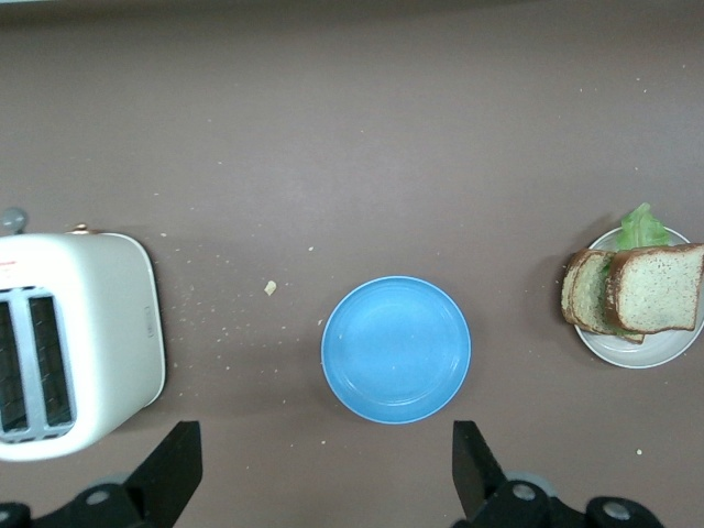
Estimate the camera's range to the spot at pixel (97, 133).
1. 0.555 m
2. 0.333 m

1. 0.555 m

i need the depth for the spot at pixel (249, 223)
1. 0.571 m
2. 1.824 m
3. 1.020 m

1. 0.571 m

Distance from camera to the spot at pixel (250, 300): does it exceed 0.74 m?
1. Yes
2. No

2. No

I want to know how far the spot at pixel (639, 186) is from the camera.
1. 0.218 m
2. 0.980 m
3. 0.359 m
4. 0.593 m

4. 0.593 m

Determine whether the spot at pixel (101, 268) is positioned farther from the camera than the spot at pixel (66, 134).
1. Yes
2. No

2. No

